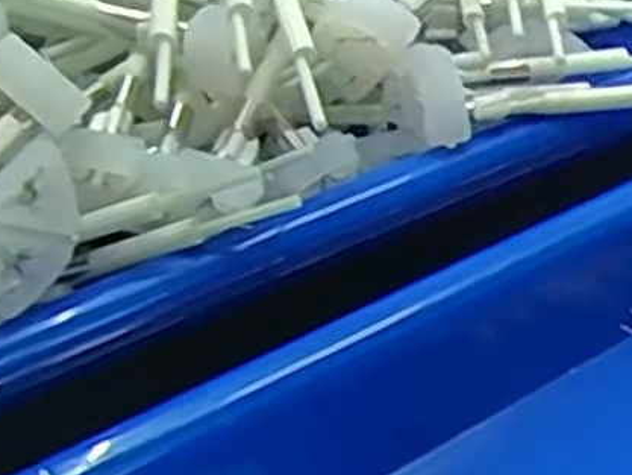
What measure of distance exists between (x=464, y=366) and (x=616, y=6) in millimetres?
113

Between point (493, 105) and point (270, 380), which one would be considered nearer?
point (270, 380)

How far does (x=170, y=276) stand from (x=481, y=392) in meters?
0.065

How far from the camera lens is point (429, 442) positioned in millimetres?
213

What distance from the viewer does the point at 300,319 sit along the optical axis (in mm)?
236

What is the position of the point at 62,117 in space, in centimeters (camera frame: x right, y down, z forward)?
(-4.5, -2.2, 20.3)

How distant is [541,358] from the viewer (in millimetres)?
224

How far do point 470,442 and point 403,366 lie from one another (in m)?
0.021

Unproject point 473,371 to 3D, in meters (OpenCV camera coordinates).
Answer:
(0.031, 0.026, 0.216)

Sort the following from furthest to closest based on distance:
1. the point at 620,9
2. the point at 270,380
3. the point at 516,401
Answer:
1. the point at 620,9
2. the point at 516,401
3. the point at 270,380

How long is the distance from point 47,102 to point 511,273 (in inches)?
3.67

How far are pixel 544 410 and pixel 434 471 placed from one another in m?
0.026

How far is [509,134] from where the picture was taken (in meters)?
0.239

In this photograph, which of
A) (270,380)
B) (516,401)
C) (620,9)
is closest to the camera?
(270,380)

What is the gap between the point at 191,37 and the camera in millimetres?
218

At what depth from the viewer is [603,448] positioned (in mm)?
212

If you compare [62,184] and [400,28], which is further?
[400,28]

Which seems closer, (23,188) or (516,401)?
(23,188)

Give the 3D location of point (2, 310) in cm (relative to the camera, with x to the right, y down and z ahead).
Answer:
(-5.5, 1.3, 20.1)

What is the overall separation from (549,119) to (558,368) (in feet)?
0.181

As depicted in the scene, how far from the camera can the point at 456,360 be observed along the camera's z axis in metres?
0.214

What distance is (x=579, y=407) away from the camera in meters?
0.218

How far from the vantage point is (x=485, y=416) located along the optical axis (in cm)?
21.9
